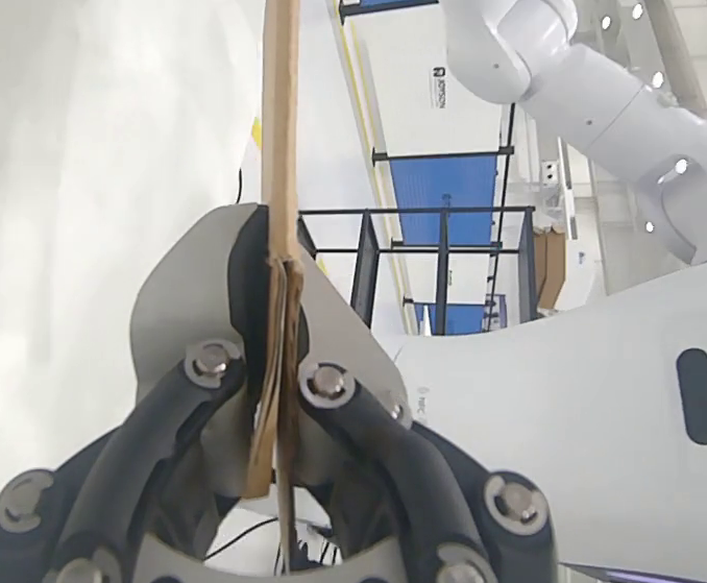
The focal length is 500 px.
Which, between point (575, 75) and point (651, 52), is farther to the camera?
point (651, 52)

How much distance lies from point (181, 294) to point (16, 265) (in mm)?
206

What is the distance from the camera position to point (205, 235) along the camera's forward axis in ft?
0.373

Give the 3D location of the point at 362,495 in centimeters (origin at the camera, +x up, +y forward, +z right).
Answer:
(-3.3, 8.4, 0.1)

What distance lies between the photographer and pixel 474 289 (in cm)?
406.2

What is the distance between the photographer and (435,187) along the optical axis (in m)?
3.956

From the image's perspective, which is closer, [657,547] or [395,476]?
[395,476]

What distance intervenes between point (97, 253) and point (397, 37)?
11.376 ft

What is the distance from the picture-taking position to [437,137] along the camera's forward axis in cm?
376.9

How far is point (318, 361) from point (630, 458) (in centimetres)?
38.9

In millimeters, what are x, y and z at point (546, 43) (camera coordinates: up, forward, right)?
(234, 478, 183)

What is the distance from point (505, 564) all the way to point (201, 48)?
474 mm

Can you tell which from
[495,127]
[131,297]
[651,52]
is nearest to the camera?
[131,297]

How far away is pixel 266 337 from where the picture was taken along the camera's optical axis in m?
0.108

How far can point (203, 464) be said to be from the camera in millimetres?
87

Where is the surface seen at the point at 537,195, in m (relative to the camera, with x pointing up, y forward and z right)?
(0.840, 4.547, 1.593)

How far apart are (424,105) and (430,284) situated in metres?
1.830

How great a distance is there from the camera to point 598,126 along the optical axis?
52.5 cm

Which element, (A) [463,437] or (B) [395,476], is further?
(A) [463,437]

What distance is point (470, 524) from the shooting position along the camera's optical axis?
0.073 metres

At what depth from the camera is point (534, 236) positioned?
210.7cm

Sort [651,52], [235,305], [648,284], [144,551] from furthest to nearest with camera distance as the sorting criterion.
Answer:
[651,52], [648,284], [235,305], [144,551]

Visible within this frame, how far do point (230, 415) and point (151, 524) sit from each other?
2.3cm
